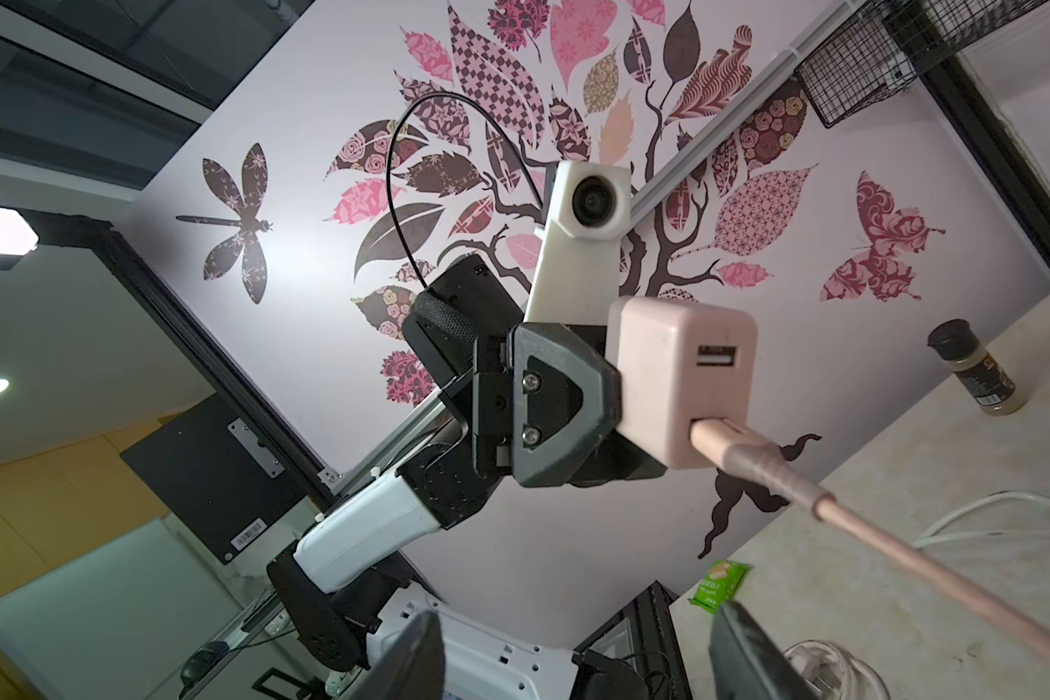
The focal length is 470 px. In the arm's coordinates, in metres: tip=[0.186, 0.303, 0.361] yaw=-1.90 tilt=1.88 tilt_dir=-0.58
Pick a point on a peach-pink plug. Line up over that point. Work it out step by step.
Peach-pink plug: pixel (682, 375)
Going straight down, the gripper lands: below the image
Offset right in the image ~ 0.049 m
Offset up in the image ~ 0.030 m
Image right, in the arm's axes = (cos(yaw), sin(yaw)) = (cos(-1.90), sin(-1.90)) = (-0.323, -0.946)
Image up, in the arm's axes = (-sin(yaw), cos(yaw)) = (0.946, -0.323)
Move = offset right * image right + offset up * image up = 0.049 * (-0.323, -0.946) + 0.030 * (0.946, -0.323) = (0.013, -0.056) m
Target = tip + move = (0.186, 0.303) + (0.013, -0.056) = (0.199, 0.247) m
Length of the move = sqrt(0.013**2 + (-0.056)**2) = 0.057 m
Lined up to begin with (within 0.02 m)? 0.057 >= 0.02, so no
